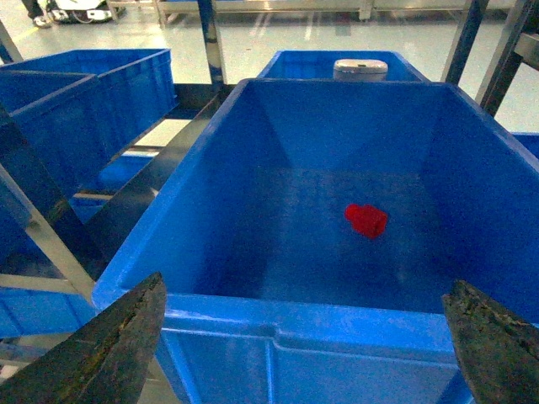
Input: How far forward is the red block, measured from the fingertips along where the gripper points?
(a) 0.33 m (b) 0.16 m
Output: a
Input: Tell me the sideways offset of the red block relative to the end effector.
(a) left: 0.12 m (b) right: 0.12 m
Output: b
